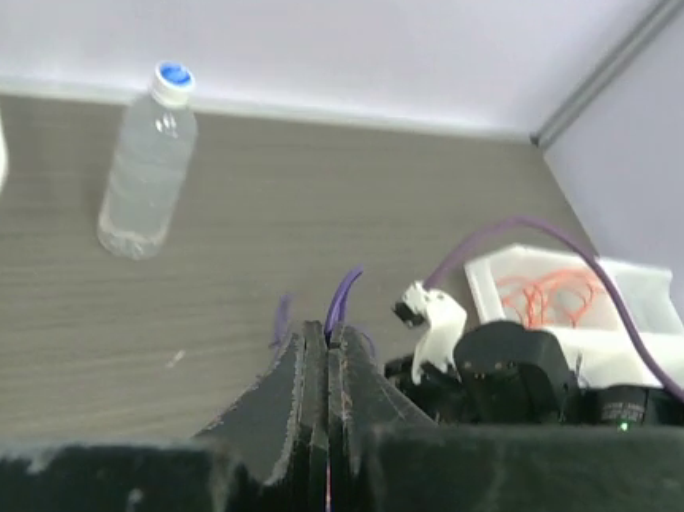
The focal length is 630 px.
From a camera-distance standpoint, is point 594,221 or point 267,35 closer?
point 267,35

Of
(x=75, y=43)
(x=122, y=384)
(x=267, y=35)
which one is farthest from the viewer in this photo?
(x=267, y=35)

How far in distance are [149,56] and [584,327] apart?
2.058 feet

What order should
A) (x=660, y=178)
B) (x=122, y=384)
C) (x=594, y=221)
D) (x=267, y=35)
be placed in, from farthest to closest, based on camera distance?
(x=594, y=221) > (x=660, y=178) > (x=267, y=35) > (x=122, y=384)

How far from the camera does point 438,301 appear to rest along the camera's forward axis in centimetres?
51.0

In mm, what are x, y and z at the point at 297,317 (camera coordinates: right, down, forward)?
(-47, 65, 656)

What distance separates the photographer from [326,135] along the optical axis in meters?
0.84

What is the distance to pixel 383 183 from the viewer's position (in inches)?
32.93

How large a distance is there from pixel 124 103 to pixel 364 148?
1.040ft

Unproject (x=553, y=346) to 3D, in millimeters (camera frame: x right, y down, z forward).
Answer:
(142, 61, 420)

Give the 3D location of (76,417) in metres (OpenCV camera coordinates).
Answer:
(-0.217, 0.133, 0.507)

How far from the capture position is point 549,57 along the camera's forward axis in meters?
0.94

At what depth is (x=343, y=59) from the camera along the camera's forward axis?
819 millimetres

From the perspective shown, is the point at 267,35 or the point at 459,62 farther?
the point at 459,62

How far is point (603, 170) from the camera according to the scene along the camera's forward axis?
1007mm

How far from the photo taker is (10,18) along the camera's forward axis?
632mm

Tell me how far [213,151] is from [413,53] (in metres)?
0.31

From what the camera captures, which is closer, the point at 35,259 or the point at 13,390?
the point at 13,390

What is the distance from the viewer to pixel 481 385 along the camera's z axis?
42.0 centimetres

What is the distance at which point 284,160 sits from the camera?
78.1 cm

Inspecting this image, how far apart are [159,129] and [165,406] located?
0.782 feet

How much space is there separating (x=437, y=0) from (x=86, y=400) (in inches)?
24.30

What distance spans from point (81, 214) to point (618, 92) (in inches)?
32.02
